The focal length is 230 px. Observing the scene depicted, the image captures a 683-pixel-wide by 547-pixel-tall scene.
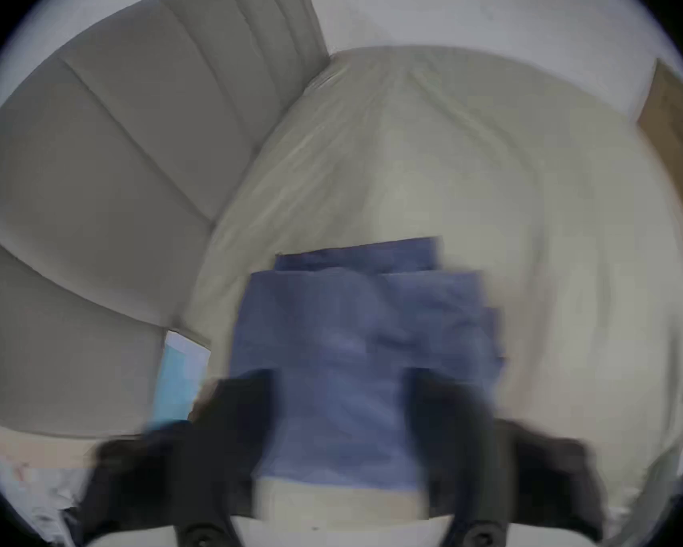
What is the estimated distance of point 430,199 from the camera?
0.249 meters

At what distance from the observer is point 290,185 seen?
305mm

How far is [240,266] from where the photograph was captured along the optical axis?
26.5cm

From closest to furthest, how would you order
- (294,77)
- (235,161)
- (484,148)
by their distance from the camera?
(484,148) < (235,161) < (294,77)

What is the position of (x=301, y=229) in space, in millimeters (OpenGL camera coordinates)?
(-48, 52, -268)

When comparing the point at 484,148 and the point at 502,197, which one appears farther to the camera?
the point at 484,148

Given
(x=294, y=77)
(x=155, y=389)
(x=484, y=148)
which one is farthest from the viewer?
(x=294, y=77)

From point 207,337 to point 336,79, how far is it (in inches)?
25.39

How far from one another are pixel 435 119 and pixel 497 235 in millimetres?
239

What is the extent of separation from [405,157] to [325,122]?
18.2cm

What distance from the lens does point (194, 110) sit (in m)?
0.213

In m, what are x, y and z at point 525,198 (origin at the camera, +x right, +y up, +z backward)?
(0.242, 0.100, -0.225)

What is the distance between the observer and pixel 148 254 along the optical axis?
0.660ft

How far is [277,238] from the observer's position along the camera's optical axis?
27.0 cm

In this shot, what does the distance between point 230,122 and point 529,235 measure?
44.9cm

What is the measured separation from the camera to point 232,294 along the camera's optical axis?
25.0 centimetres

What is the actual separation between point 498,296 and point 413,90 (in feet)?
1.461

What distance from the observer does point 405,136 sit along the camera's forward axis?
30.3 cm

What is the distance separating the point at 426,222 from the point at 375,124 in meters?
0.215

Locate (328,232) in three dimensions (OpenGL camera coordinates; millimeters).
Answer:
(-15, 47, -258)

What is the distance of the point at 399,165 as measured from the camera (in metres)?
0.280

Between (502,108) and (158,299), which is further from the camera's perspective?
(502,108)

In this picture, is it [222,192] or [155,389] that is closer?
[155,389]
